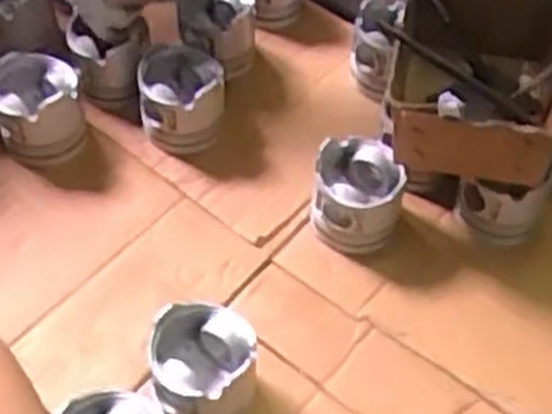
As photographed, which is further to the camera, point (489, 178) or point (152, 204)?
point (152, 204)

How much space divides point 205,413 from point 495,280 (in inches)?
13.14

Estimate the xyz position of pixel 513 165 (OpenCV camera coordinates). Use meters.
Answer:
(0.220, -0.039, 0.829)

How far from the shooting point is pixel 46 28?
3.578 ft

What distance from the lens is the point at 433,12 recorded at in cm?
95.0

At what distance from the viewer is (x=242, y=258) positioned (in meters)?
0.921

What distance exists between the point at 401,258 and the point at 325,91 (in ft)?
0.951

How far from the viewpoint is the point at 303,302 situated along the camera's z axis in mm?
912

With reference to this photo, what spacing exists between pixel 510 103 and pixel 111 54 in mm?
434

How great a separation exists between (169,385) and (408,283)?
280 mm

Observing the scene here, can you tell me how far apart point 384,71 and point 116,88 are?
0.310 metres

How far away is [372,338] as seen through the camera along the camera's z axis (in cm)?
89.2

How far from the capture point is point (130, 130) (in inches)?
41.17

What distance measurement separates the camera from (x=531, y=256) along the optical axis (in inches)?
36.92

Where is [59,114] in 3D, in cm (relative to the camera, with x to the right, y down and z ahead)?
(-22.5, -9.7, 95.3)

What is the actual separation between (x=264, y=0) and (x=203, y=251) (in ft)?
1.196

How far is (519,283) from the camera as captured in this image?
921 millimetres

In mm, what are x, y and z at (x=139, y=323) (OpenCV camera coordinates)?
(-132, 113, 893)

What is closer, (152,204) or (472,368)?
(472,368)

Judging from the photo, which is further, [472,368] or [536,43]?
[536,43]

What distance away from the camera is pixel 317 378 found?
0.867m
